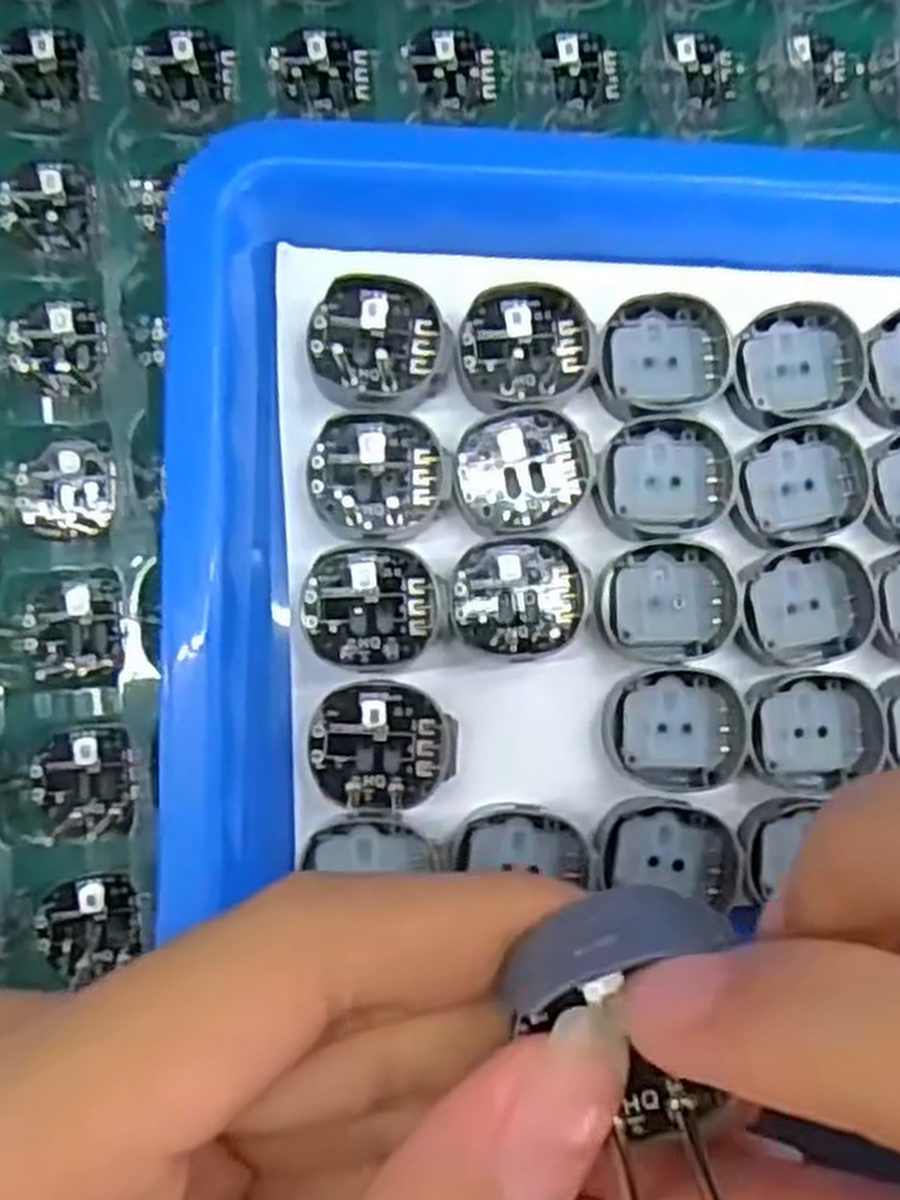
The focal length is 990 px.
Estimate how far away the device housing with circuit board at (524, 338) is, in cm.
20.8
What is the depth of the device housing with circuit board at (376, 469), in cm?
20.2
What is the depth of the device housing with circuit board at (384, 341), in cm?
20.7
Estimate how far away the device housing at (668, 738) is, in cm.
20.4
